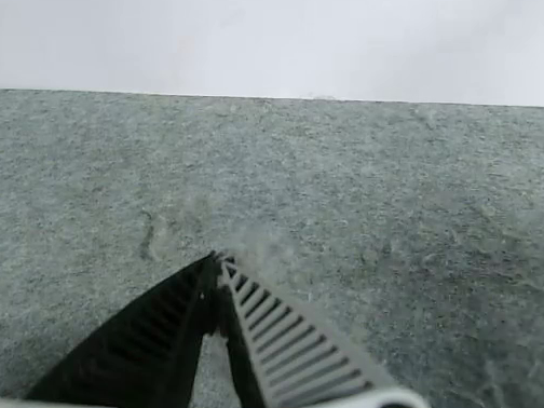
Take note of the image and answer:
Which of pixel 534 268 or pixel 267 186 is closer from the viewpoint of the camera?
pixel 534 268

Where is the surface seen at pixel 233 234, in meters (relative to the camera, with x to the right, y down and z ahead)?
(-0.024, 0.019, 0.303)

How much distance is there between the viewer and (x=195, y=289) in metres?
0.117

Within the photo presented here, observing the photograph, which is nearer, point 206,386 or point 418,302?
point 206,386

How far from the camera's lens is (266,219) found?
315mm

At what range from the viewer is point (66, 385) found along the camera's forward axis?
0.268 ft

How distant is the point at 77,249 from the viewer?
0.287 metres

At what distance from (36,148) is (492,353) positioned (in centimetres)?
33.6

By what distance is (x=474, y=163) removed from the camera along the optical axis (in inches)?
14.77

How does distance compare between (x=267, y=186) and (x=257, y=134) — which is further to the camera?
(x=257, y=134)

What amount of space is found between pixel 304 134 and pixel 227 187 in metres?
0.095

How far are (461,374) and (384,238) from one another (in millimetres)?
94

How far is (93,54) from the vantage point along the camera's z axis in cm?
43.5

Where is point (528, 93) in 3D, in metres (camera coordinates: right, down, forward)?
(0.229, -0.099, 0.449)

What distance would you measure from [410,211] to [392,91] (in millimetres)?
164

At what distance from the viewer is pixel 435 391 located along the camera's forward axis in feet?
0.747

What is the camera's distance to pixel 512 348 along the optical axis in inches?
9.67

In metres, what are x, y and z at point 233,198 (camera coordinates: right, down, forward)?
(-0.026, -0.004, 0.332)

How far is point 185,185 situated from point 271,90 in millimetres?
157

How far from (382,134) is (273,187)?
0.118 metres

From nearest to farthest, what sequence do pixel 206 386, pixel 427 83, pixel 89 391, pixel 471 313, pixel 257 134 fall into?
pixel 89 391
pixel 206 386
pixel 471 313
pixel 257 134
pixel 427 83

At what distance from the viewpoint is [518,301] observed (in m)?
0.268

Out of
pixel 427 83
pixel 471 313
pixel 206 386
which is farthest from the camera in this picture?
pixel 427 83
